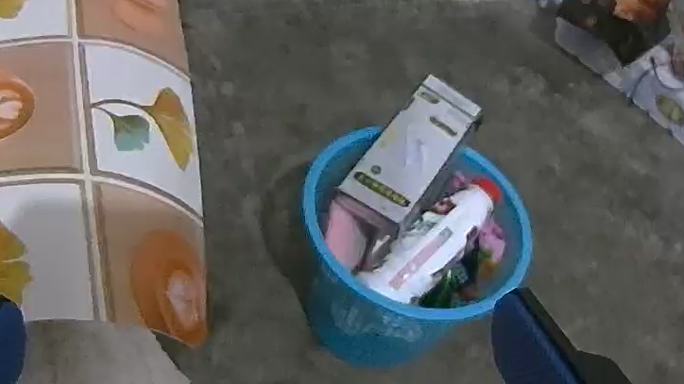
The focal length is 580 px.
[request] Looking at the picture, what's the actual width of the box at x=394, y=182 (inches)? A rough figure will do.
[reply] 3 in
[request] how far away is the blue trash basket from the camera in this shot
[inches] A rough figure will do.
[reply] 22 in
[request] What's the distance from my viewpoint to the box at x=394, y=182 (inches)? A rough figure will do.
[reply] 22 in
